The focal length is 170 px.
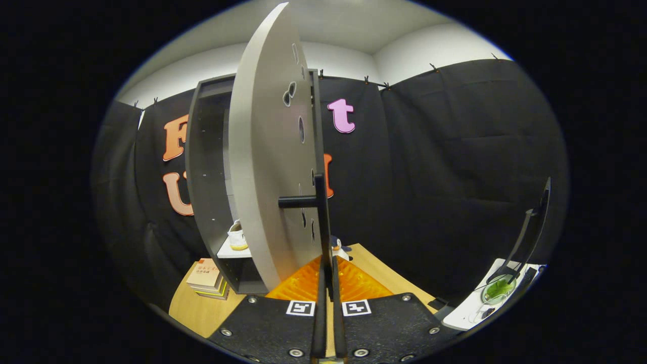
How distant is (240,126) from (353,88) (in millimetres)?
1139

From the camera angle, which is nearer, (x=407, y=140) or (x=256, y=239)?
(x=256, y=239)

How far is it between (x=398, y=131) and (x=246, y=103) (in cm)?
115.1

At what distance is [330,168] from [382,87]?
88.1 centimetres

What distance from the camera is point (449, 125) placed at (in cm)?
71.9

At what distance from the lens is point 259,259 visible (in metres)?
0.10

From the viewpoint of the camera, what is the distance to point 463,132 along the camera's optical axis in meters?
0.65

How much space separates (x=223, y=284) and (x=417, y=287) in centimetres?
83.0

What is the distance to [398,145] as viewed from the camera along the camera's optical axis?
3.400ft

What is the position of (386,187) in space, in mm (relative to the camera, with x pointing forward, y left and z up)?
(1057, -384, 6)

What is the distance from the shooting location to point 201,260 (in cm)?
58.5

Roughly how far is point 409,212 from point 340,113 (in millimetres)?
877

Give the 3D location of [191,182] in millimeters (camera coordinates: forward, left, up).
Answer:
(328, 363, 18)

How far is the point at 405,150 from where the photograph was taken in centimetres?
101.5

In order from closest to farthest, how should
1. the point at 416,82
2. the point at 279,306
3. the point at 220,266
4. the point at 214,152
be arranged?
the point at 279,306
the point at 220,266
the point at 214,152
the point at 416,82

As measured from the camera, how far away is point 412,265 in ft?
3.35

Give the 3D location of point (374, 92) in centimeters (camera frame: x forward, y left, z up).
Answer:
(97.3, -33.3, 79.3)

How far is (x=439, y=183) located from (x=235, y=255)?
1.09 meters

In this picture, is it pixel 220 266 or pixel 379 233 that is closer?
pixel 220 266

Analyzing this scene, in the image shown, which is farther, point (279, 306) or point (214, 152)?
point (214, 152)

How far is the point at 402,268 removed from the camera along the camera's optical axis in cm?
109.6

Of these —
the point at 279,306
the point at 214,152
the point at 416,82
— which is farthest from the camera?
the point at 416,82

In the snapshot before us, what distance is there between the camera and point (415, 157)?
963mm
